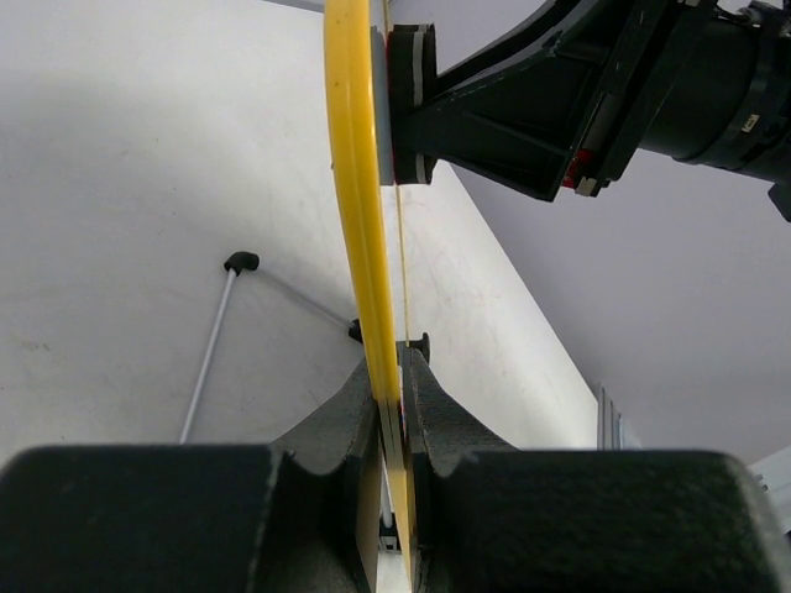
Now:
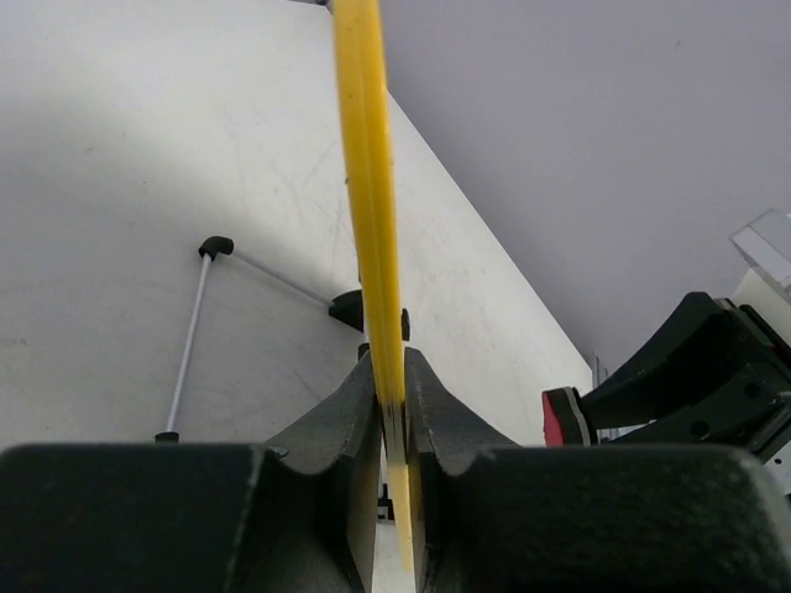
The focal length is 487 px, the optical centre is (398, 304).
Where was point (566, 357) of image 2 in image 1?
[574, 389]
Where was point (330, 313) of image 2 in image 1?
[350, 334]
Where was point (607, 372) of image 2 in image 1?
[612, 404]
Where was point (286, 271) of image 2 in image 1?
[306, 287]
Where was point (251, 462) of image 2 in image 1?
on the gripper
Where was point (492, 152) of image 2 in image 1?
hidden
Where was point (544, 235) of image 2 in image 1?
[559, 263]
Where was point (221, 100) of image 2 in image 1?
[254, 111]
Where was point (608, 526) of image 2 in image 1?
on the gripper
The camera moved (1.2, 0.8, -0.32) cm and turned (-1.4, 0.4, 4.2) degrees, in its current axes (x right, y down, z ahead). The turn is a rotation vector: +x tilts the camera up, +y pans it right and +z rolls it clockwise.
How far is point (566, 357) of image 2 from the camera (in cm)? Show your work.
In image 1: (574, 389)
Lens distortion: small
With the camera's turn undone = (574, 389) rotated by (1.4, -0.4, -4.2) degrees = (575, 364)
Disparity in x = 575 - 566 = 9 px, too small to triangulate
Depth ~ 74.4 cm
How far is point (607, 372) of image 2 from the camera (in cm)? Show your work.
In image 1: (612, 404)
Lens distortion: small
With the camera's turn undone = (612, 404) rotated by (1.4, -0.4, -4.2) degrees = (613, 376)
Disparity in x = 613 - 607 = 6 px, too small to triangulate
Depth ~ 86.4 cm
